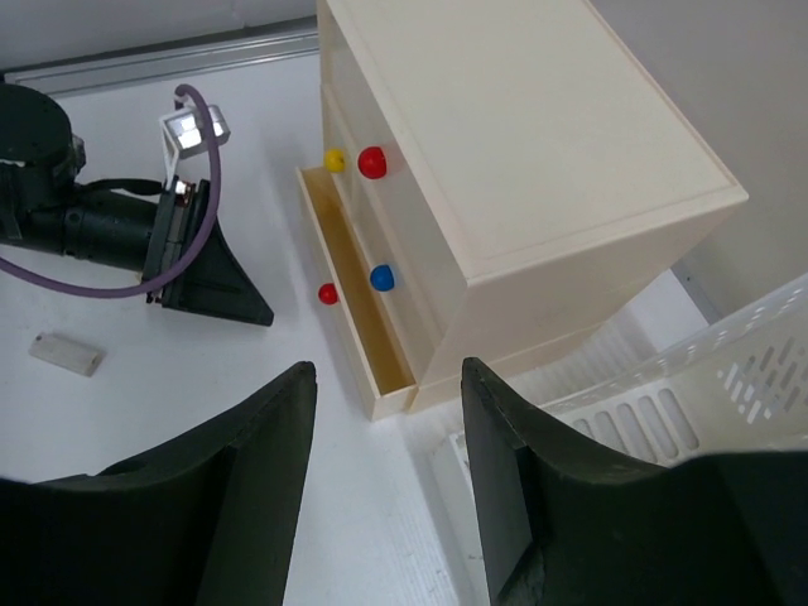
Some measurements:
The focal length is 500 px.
If the small white block near <63, 352> were picked up and set down at the red knob near <371, 160>, it would have traveled across the image to the right.
In image terms, to be aligned with the gripper, the yellow knob near <335, 158> must travel to the right.
